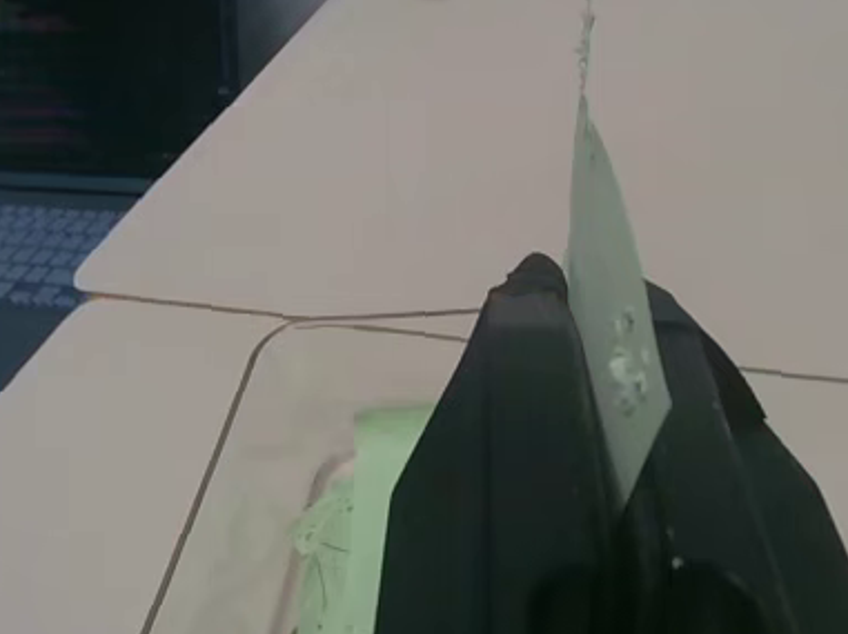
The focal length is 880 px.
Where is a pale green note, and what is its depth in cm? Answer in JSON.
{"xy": [390, 430], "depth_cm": 24.5}
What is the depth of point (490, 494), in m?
0.061
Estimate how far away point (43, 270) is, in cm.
61.9
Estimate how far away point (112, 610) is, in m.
0.241
